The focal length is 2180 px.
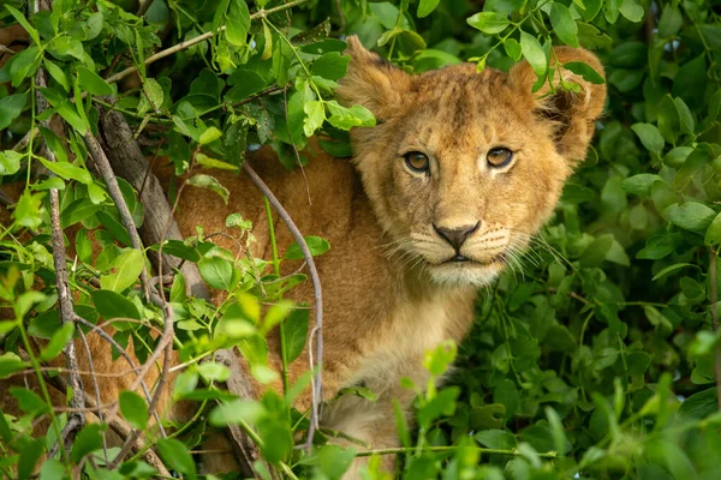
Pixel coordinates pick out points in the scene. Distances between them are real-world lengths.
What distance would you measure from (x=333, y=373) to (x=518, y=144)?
1.22m

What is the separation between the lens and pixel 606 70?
10531mm

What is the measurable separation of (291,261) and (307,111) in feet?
7.72

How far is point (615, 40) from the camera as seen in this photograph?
10914 mm

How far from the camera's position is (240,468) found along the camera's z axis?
27.2ft

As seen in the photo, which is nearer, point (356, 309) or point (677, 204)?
point (677, 204)

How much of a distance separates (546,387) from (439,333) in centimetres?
62

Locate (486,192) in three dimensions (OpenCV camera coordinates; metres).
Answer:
(0.50, -0.19, 8.61)

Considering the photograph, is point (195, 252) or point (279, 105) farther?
point (279, 105)

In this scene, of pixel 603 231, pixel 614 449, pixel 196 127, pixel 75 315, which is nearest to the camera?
pixel 614 449

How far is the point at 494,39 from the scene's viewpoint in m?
10.3

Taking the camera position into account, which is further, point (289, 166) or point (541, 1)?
point (289, 166)

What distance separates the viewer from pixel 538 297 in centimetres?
1034

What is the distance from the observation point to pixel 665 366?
10.8 m

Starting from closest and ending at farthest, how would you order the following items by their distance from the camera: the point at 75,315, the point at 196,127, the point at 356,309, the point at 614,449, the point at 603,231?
1. the point at 614,449
2. the point at 75,315
3. the point at 196,127
4. the point at 356,309
5. the point at 603,231

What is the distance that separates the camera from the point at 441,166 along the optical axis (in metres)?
8.73

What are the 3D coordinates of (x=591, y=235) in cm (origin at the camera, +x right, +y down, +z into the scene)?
(114, -2, 1078)

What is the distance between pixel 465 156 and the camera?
870 centimetres

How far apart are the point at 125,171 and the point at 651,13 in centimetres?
403

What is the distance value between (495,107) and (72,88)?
8.00 feet

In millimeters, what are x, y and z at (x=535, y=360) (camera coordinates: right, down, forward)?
(783, 541, 9781)

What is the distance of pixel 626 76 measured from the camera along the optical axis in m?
10.4

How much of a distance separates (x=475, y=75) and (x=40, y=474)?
175 inches
